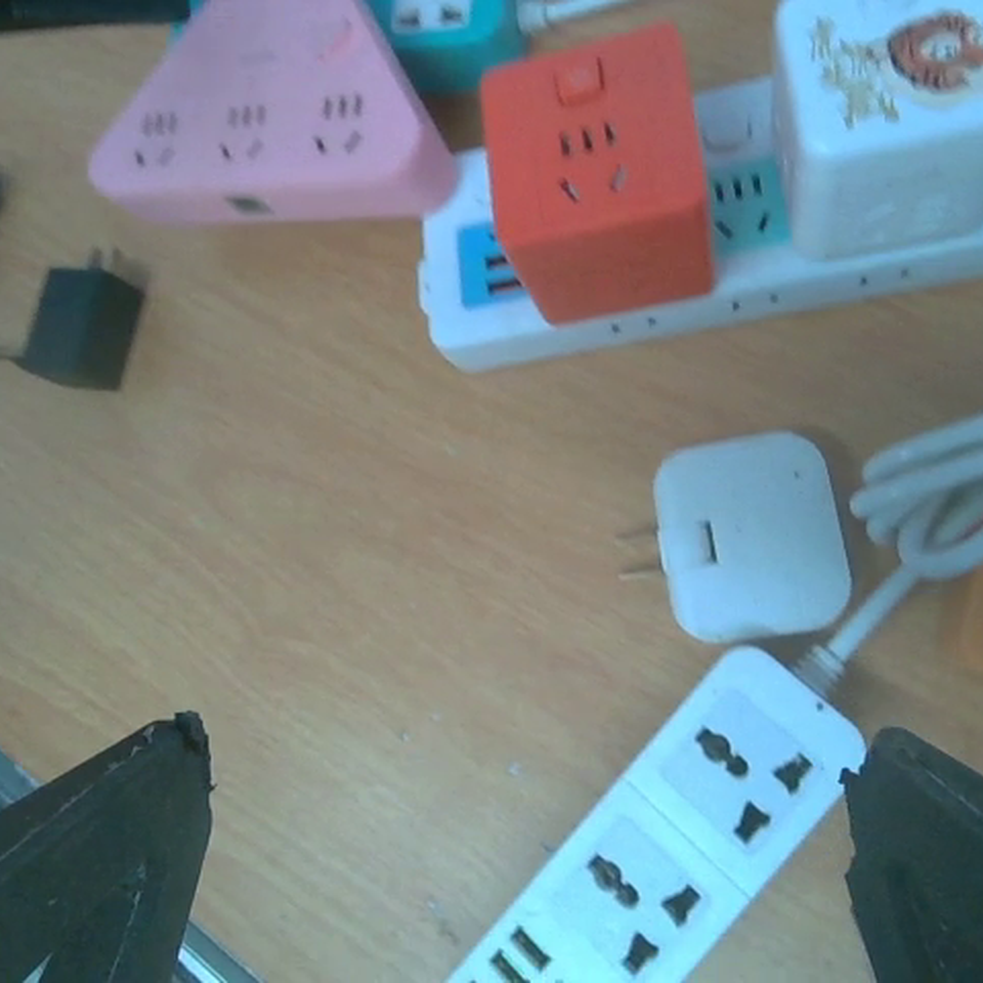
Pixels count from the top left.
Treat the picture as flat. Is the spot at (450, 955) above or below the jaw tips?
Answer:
below
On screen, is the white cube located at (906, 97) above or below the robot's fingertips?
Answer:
above
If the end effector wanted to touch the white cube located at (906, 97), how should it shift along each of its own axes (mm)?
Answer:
right: 94 mm, up: 73 mm and forward: 152 mm
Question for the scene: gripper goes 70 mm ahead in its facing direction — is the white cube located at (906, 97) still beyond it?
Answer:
yes
